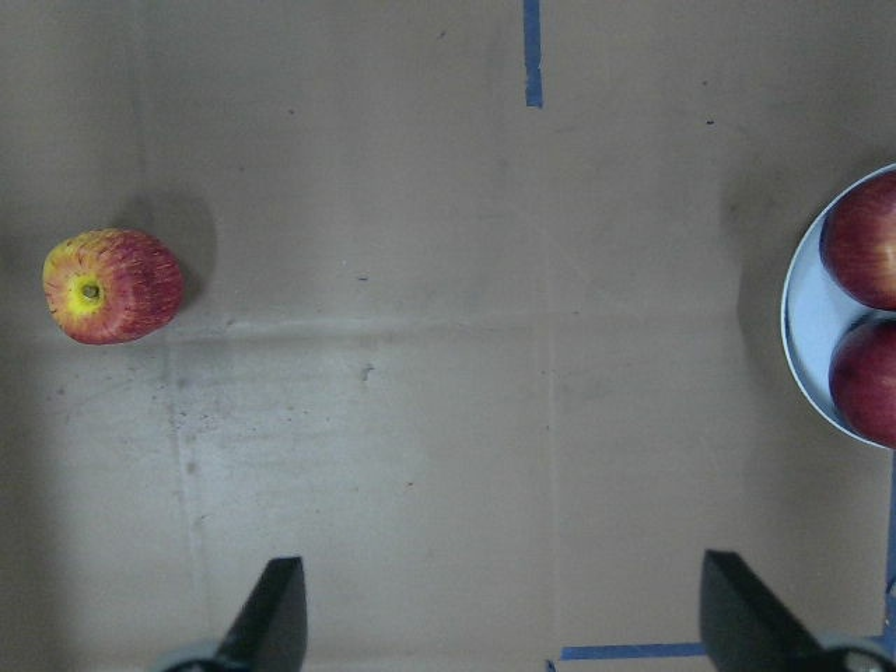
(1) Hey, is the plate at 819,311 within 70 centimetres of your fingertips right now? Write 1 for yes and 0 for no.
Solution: 1
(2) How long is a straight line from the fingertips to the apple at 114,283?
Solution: Around 29.4 centimetres
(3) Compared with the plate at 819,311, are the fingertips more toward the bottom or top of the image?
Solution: Bottom
